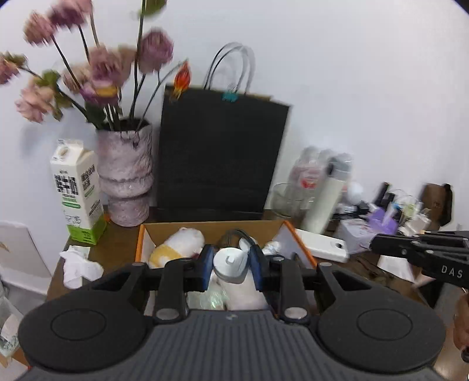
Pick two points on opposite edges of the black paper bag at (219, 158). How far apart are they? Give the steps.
Physical size ≈ 24.7 cm
Opposite edges: (158, 152), (275, 164)
Size in pixels = √((275 - 158)² + (164 - 152)²) = 118 px
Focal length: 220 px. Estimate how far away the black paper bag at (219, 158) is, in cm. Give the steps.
Distance from the camera = focal length × physical size / size in pixels = 220 × 24.7 / 118 = 46.1 cm
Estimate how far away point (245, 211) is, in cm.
52.2
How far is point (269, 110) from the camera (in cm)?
40.7
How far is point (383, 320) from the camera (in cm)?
4.7
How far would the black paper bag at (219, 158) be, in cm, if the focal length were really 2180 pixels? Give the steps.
Distance from the camera = focal length × physical size / size in pixels = 2180 × 24.7 / 118 = 456.3 cm
